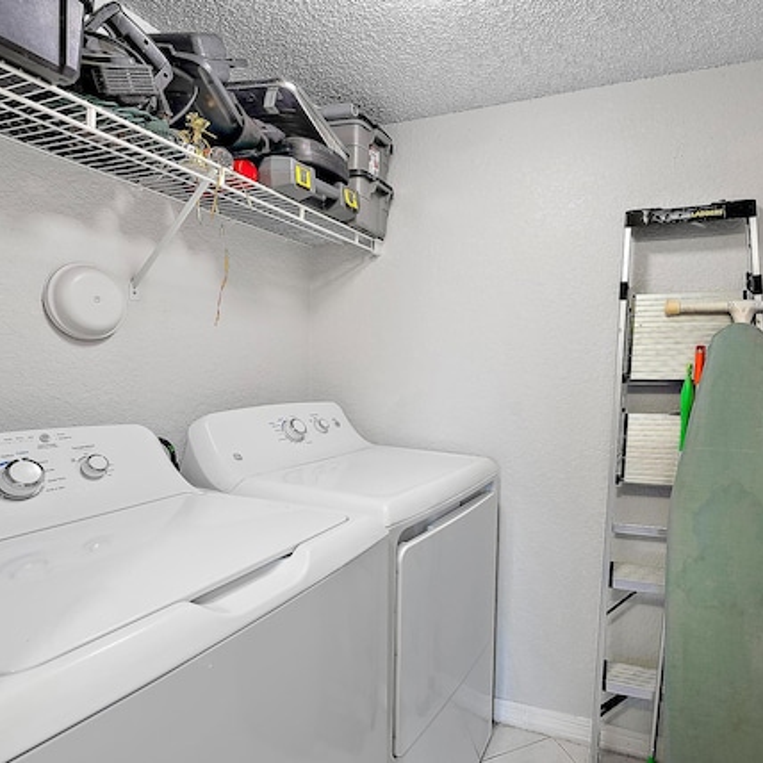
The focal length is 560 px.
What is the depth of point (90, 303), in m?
1.391
